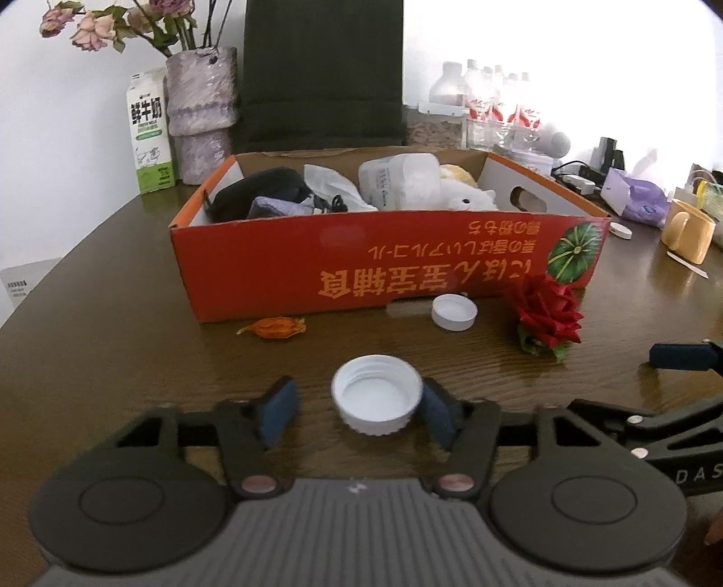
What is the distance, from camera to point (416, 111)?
48.1 centimetres

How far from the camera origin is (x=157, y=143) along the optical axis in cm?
47.4

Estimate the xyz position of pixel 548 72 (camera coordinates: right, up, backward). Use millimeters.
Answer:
(415, 502, -521)

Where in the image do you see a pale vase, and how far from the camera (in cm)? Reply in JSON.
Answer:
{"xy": [201, 113], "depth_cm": 43.6}

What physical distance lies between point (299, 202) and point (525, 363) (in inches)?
7.79

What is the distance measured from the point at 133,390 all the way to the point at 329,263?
0.472 ft

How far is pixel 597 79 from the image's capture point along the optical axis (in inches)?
20.35

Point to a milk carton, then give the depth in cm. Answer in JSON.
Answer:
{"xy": [152, 136], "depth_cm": 46.1}

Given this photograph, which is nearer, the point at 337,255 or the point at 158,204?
the point at 337,255

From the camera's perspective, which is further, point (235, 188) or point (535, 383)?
point (235, 188)

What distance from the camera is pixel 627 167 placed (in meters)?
0.440

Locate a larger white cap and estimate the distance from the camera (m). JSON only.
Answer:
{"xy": [375, 395], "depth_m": 0.150}

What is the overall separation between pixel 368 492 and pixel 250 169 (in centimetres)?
38.6

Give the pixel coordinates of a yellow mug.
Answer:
(689, 230)

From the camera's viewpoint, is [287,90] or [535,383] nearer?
[535,383]

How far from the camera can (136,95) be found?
1.336 feet

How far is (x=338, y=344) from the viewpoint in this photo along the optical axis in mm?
202

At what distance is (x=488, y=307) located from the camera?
0.233 metres

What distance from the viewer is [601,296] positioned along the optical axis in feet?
0.819

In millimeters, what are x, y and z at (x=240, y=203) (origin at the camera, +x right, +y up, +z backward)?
(-83, 69, -221)

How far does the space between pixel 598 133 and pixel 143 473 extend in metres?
0.955

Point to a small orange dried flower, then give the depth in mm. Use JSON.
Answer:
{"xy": [274, 326], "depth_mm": 199}
